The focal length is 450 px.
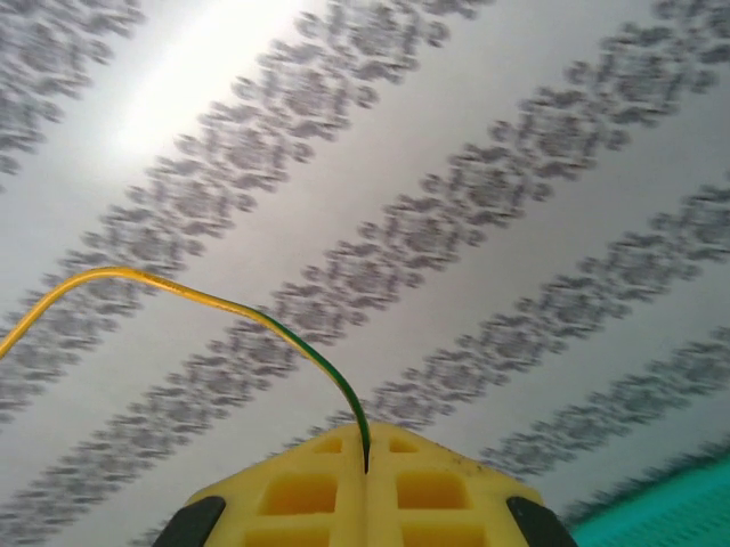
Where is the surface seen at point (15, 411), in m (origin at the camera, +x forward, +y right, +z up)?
(0.446, -0.352, -0.135)

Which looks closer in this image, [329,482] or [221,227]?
[329,482]

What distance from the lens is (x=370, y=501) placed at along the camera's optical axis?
66 millimetres

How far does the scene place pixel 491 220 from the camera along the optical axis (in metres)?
0.34

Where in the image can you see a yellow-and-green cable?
(171, 286)

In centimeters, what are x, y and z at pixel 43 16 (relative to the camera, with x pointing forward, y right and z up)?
(28.7, -20.7, 16.9)

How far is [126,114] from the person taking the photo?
0.31m

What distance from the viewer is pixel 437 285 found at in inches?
14.62

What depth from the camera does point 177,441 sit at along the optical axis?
462 millimetres

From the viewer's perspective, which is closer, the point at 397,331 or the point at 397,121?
the point at 397,121

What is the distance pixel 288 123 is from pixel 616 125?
22.9 cm

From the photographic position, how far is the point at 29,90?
308 millimetres

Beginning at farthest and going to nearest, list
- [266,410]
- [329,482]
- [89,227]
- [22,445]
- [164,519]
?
[164,519] > [22,445] > [266,410] > [89,227] > [329,482]

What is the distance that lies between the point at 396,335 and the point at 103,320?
260 mm

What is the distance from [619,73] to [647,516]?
1.378 feet

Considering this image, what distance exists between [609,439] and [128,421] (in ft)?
1.60

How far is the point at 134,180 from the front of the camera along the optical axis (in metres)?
0.34

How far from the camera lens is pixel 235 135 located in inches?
12.53
